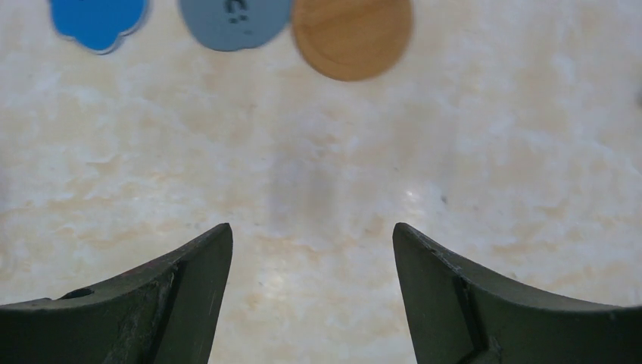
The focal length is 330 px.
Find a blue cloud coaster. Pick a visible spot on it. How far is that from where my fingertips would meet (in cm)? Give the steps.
Where the fingertips would meet: at (312, 229), depth ≈ 14.9 cm
Blue cloud coaster: at (95, 22), depth ≈ 24.7 cm
Ahead = object depth - fingertip depth = 24.7 - 14.9 = 9.8 cm
Right of the fingertips ≈ -16.9 cm
Down from the fingertips ≈ -14.4 cm
Total distance = √(ahead² + right² + down²) = √(9.8² + (-16.9)² + (-14.4)²) = 24.3 cm
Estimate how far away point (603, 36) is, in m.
0.245
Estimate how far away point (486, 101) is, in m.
0.248
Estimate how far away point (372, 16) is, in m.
0.241
